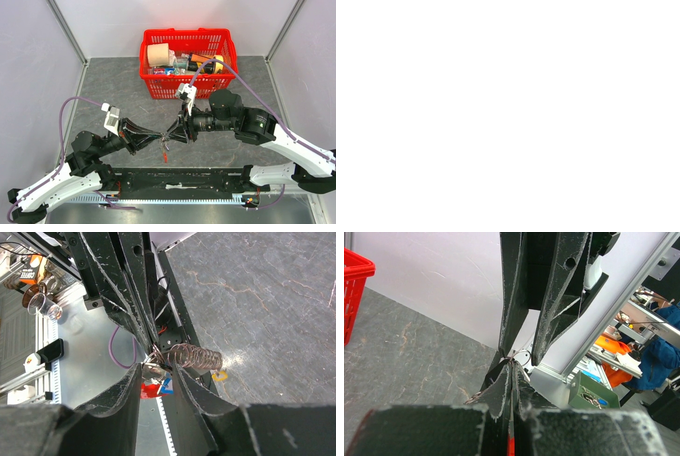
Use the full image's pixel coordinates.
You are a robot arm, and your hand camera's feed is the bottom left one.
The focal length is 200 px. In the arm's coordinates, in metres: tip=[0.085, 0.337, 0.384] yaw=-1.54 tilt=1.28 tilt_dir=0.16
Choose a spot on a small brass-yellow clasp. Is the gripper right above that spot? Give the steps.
Small brass-yellow clasp: pixel (218, 375)
Going straight down, the gripper lands at: (160, 370)
Error right in the image ≈ -0.001 m
Error up in the image ≈ 0.068 m, after correcting for the viewing angle (in raw pixels, the point is below the landing spot)
Image right, in the arm's axes = (cos(yaw), sin(yaw)) = (cos(-1.54), sin(-1.54)) = (0.031, -1.000)
Image up, in the arm's axes = (-sin(yaw), cos(yaw)) = (1.000, 0.031)
Move = error right × image right + error up × image up = -0.001 × (0.031, -1.000) + 0.068 × (1.000, 0.031) = (0.068, 0.003) m
Goal = tip + move = (0.085, 0.337) + (0.068, 0.003) = (0.153, 0.340) m
Length of the move = √(0.068² + 0.003²) = 0.068 m
Lined up (within 0.02 m)? 0.068 ≥ 0.02, so no
